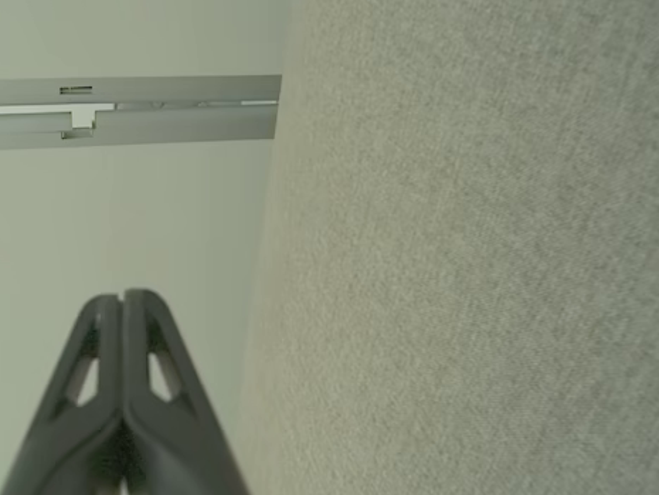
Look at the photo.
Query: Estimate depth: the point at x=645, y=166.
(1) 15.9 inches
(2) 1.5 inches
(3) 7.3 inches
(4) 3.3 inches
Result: 3
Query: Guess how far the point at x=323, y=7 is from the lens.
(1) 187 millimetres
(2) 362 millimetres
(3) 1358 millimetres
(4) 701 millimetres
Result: 2
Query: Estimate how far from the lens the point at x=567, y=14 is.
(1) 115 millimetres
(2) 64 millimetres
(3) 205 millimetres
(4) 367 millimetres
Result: 3
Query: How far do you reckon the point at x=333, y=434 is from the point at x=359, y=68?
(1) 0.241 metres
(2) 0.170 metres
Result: 2
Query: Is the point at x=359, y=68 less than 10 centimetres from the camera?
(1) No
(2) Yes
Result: 1
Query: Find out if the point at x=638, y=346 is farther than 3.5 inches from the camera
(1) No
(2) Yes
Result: 2
